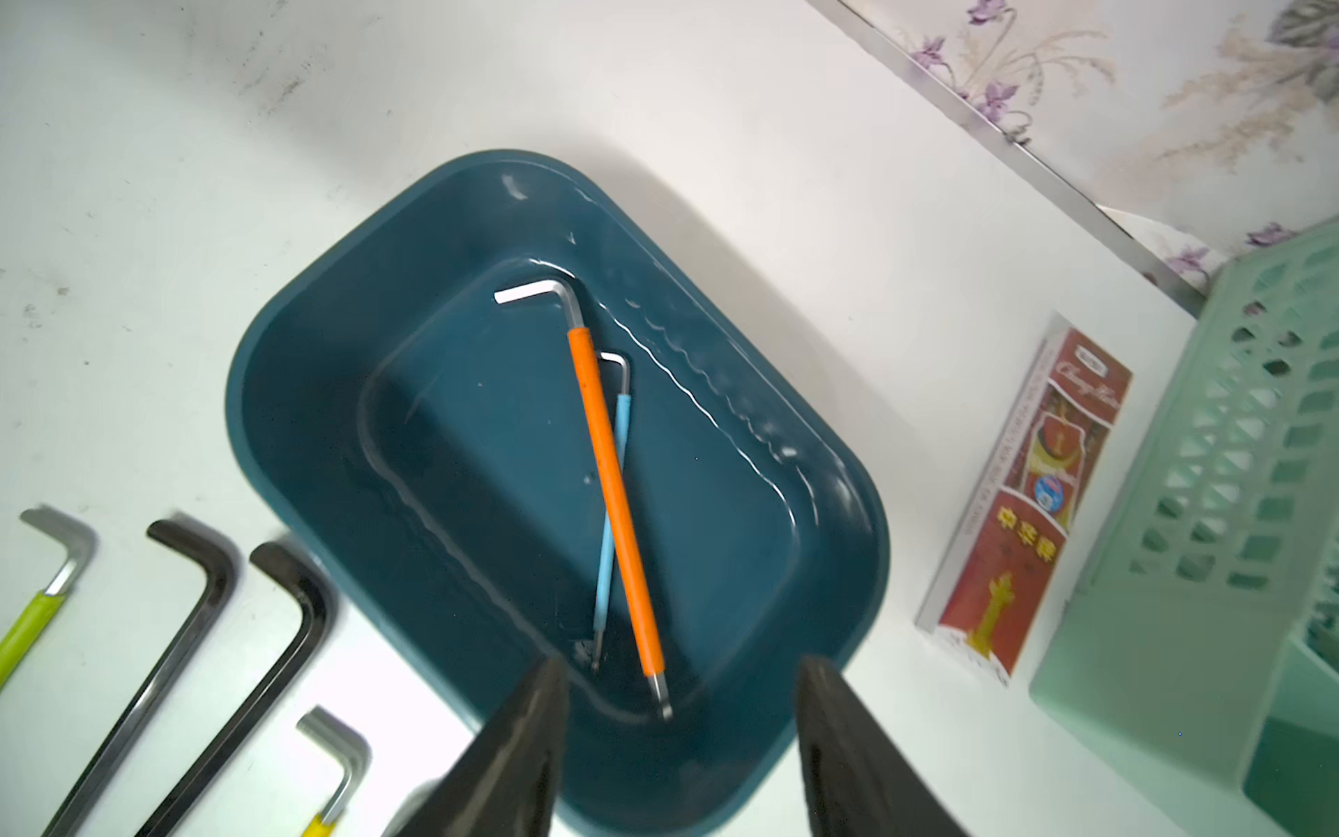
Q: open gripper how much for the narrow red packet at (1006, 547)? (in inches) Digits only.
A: 2.2
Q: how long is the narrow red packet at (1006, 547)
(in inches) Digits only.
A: 7.8
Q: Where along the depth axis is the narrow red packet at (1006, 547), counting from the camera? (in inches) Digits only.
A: 10.1
